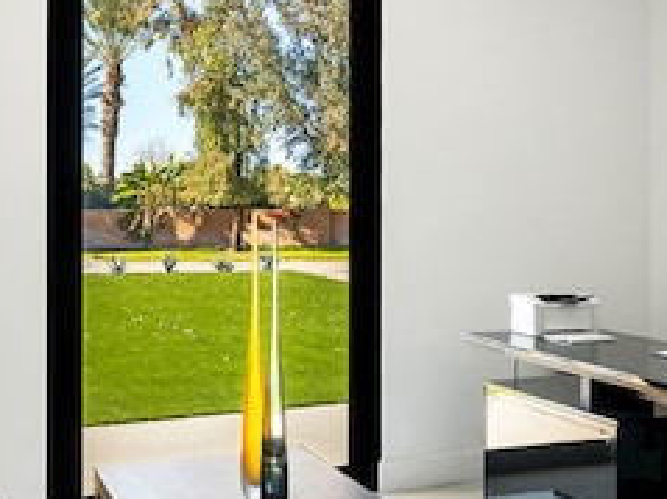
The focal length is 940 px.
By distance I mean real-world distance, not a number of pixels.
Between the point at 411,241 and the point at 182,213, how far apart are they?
1.14 meters

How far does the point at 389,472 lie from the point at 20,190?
2.18 meters

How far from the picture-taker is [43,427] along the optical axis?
13.2 feet

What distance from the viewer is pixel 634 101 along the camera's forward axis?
17.3ft

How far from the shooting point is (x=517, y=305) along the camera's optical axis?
13.3 feet

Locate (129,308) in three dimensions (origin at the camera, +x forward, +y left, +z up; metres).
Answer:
(4.32, 0.92, -0.28)

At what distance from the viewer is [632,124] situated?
5268 millimetres

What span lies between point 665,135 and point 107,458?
3.42 meters

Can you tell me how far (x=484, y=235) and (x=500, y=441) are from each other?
1.32 meters

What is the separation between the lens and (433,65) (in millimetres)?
4808

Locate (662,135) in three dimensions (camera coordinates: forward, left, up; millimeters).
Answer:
(5232, -1842, 630)

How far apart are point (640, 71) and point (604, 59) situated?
25 cm

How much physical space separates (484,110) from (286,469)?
2909 mm

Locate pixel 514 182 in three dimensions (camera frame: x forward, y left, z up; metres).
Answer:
(4.96, -0.96, 0.35)

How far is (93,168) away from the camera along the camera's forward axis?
4.24 meters

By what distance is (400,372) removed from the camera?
469 centimetres

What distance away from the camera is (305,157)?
466cm

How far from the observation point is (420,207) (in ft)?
15.6
